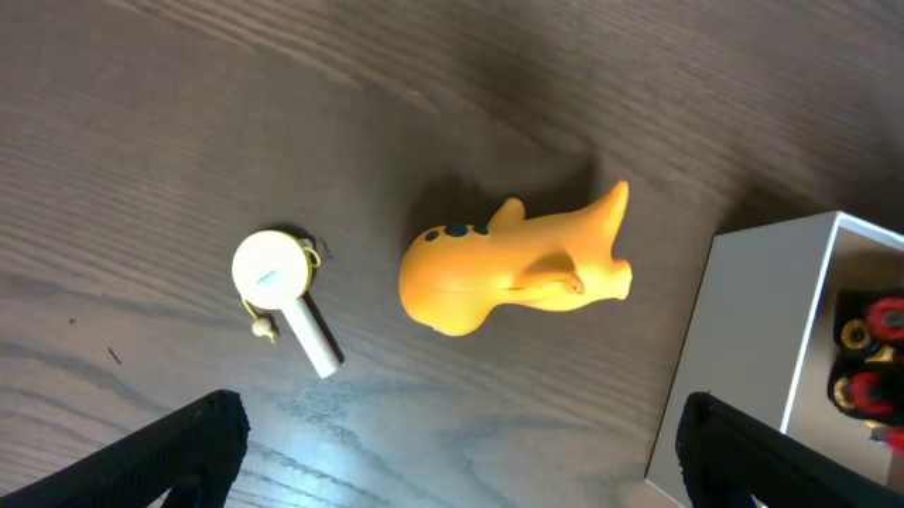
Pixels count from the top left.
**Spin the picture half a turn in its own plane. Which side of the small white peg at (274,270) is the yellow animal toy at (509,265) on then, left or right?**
left

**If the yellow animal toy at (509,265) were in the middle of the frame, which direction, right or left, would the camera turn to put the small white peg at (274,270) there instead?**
left

